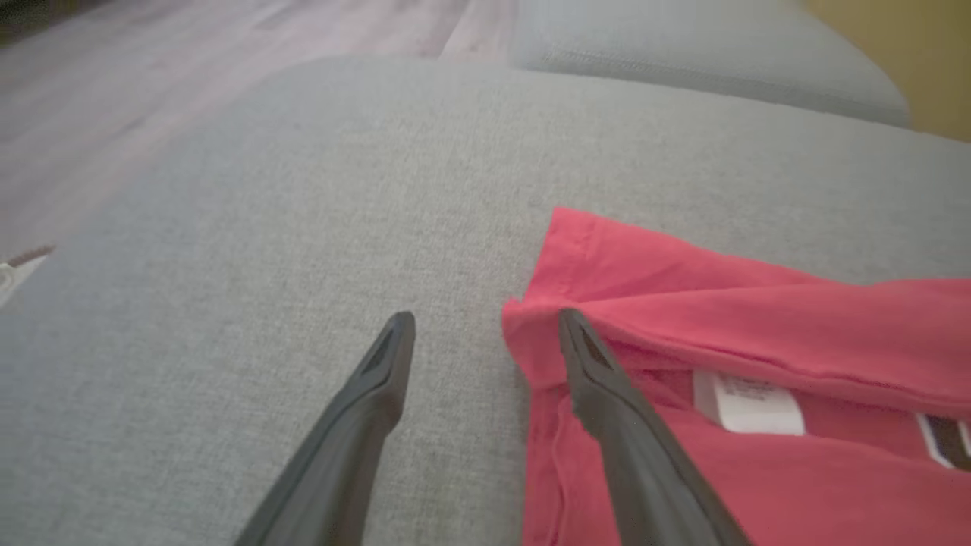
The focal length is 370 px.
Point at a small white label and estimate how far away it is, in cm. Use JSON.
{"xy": [746, 404], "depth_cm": 11.5}
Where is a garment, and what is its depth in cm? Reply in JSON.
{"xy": [692, 309], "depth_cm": 11.8}
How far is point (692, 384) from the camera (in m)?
0.124
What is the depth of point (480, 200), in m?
0.191
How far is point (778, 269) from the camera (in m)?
0.146
